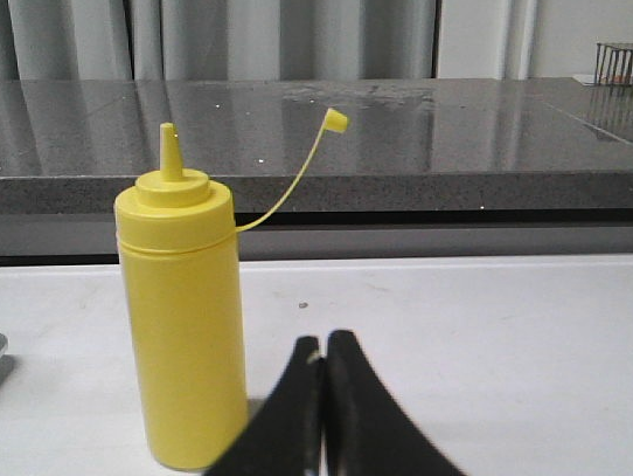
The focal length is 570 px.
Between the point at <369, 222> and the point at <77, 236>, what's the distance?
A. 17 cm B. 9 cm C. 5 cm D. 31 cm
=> D
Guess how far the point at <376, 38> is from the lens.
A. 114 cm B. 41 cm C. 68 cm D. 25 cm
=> A
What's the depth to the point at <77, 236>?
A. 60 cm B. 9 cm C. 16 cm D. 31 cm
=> A
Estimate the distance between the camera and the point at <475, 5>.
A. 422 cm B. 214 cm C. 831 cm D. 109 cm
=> D
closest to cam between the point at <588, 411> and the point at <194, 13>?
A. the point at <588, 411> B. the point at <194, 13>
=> A
